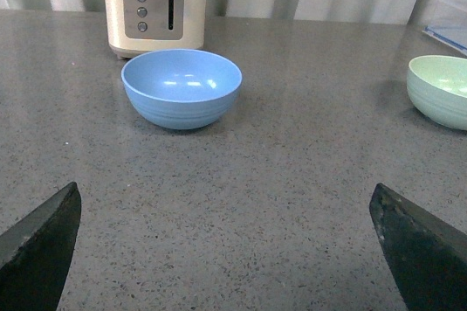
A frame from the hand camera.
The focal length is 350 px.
Seen in this image, does the blue bowl @ [182, 88] lie right or left of the gripper?
left
which way sideways does the green bowl @ [442, 90] need to go in the picture to line up with the gripper?
left
